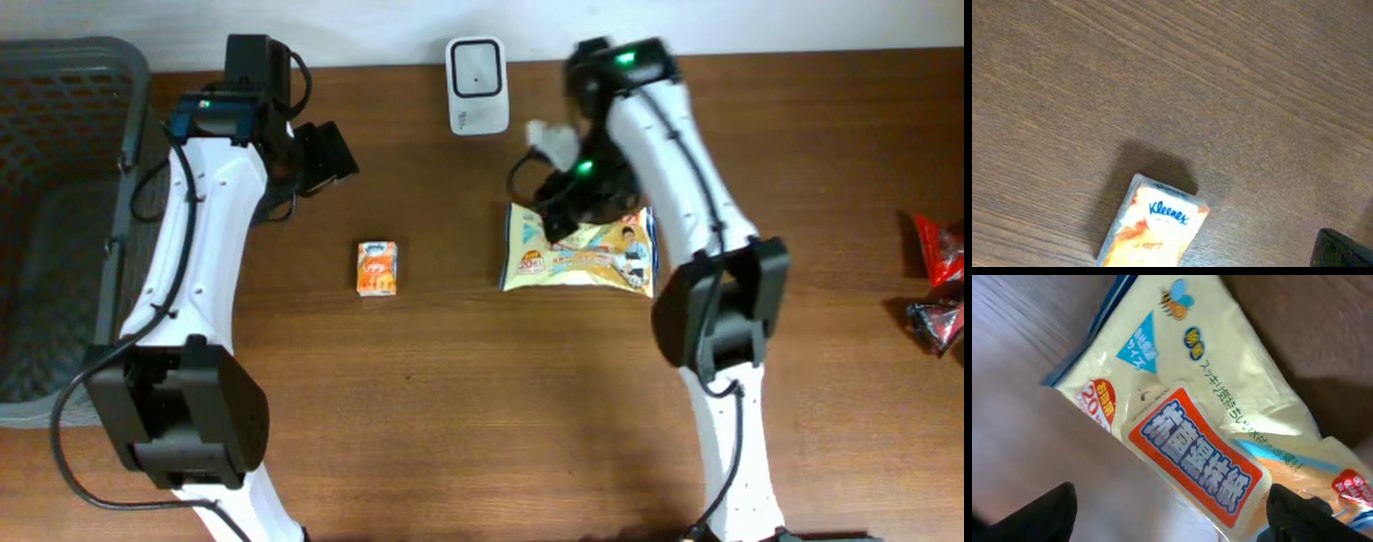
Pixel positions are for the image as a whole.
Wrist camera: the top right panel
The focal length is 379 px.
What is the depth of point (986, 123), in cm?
24.6
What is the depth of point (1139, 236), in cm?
23.9
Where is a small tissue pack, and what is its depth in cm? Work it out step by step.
Pixel: (1152, 235)
Endpoints: (1111, 224), (1182, 256)
Size in pixels = √((1182 − 1111)² + (256 − 224)²) = 78 px
Real size ≈ 5.0 cm
Distance = focal length × real size / size in pixels = 379 × 5.0 / 78 = 24.3 cm
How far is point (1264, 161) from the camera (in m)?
0.278
